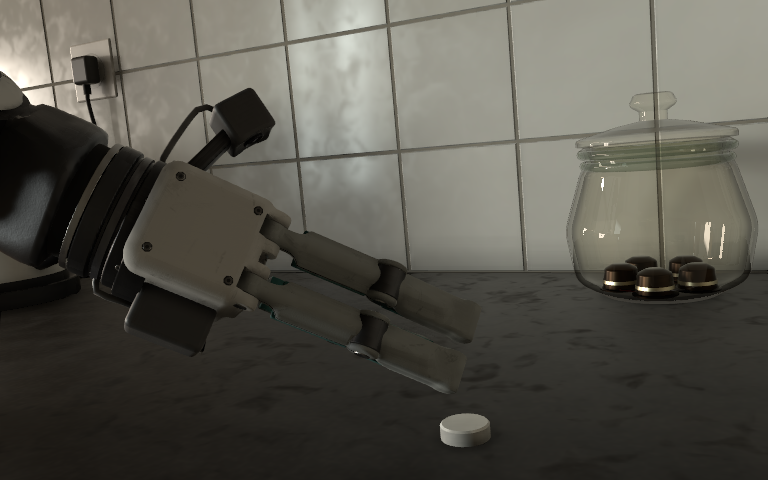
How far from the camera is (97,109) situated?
3.531 ft

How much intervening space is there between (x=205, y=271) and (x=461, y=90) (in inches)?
22.17

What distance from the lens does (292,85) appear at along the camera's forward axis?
0.915m

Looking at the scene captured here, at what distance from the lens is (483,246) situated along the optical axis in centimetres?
83.1

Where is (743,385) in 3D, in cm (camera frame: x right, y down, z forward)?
(20.6, 8.3, 41.6)

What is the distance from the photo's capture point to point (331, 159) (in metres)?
0.906

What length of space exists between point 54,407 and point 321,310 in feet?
0.873

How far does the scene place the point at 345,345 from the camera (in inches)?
12.96

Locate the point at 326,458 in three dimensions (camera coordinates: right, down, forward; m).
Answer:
(-0.029, 0.111, 0.368)

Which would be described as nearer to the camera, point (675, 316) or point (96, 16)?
point (675, 316)

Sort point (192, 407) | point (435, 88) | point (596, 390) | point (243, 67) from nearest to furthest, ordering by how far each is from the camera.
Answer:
1. point (596, 390)
2. point (192, 407)
3. point (435, 88)
4. point (243, 67)

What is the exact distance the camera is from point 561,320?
0.594 meters

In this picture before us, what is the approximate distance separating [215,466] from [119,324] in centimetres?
40.4

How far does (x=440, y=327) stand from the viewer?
350 millimetres

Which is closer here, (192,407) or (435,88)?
(192,407)

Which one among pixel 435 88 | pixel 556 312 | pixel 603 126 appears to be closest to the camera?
pixel 556 312

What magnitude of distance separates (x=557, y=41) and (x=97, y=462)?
596 millimetres

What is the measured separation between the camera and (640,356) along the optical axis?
485mm

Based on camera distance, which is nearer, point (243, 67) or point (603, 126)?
point (603, 126)

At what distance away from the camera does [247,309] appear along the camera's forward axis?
0.321 metres

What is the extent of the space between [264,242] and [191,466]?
0.134 metres

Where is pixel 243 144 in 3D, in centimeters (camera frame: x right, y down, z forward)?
(-7.2, -4.9, 36.9)

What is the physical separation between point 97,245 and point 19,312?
0.617 m
